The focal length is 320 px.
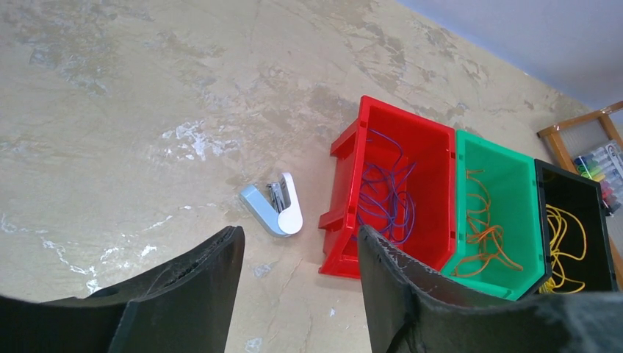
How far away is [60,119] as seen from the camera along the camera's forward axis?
0.295 m

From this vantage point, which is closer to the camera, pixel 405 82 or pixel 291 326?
pixel 291 326

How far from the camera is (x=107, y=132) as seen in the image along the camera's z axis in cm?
30.6

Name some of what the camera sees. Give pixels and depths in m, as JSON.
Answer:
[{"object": "stapler", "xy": [275, 209], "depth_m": 0.321}]

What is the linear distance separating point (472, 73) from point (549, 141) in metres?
0.168

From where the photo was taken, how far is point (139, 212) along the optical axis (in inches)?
11.65

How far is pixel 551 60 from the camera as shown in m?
0.552

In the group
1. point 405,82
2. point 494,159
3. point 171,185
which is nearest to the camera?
point 171,185

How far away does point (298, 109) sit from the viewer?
38.7cm

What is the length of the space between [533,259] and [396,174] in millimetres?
179

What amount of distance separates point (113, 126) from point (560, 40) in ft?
2.164

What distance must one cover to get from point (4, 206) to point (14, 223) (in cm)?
1.7

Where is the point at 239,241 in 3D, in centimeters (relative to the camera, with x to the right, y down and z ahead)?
(-3.4, 2.7, 13.9)

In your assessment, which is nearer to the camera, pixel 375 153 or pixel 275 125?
pixel 275 125

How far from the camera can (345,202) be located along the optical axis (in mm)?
293

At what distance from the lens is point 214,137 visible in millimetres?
341

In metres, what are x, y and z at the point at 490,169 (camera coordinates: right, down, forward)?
(0.231, -0.013, 0.415)

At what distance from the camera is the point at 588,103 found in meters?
0.614
